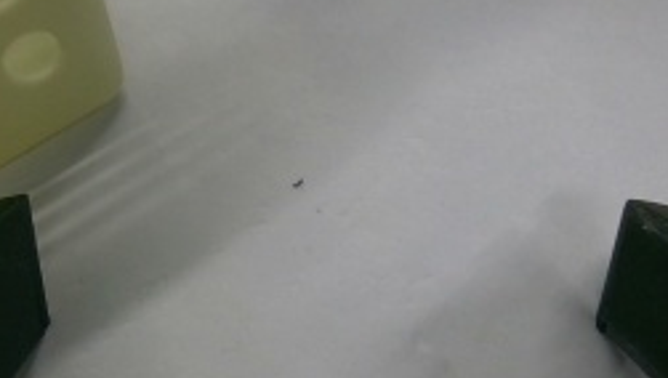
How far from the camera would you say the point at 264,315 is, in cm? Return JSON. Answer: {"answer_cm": 9.4}
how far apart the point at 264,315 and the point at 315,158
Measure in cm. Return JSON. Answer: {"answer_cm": 3.2}
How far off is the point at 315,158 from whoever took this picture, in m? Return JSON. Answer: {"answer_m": 0.110}
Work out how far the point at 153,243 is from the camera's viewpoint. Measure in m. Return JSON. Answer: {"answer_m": 0.099}
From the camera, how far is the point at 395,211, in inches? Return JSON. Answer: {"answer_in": 4.2}
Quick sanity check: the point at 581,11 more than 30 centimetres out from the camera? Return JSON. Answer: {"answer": false}
